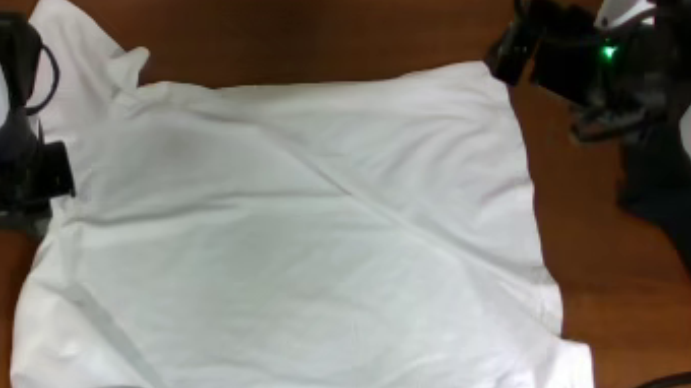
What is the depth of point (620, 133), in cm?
73.9
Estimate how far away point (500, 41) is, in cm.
76.5
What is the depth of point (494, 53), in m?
0.763
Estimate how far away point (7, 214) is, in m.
0.856
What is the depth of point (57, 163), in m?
0.875
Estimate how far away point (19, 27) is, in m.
0.744
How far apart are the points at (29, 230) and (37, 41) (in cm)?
17.9
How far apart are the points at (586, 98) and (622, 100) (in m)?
0.039
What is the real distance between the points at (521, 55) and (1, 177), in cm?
44.9
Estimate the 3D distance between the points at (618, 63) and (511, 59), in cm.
8.3
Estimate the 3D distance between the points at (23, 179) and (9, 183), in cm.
1.3
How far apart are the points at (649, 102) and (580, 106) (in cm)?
7.7
